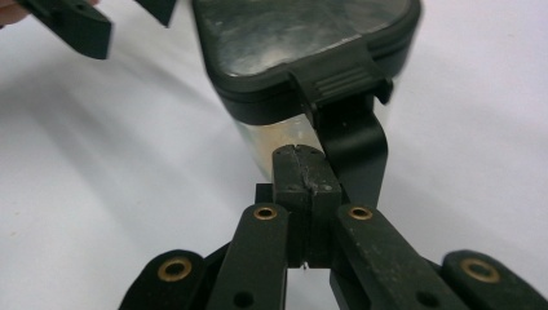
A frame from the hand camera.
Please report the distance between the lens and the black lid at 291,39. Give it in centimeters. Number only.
10.2
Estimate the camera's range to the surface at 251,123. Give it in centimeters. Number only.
10.7
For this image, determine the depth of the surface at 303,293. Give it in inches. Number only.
5.3
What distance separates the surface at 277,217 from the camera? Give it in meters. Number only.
0.068
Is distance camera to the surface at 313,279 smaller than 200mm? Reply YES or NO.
YES
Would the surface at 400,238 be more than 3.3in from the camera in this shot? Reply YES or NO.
NO
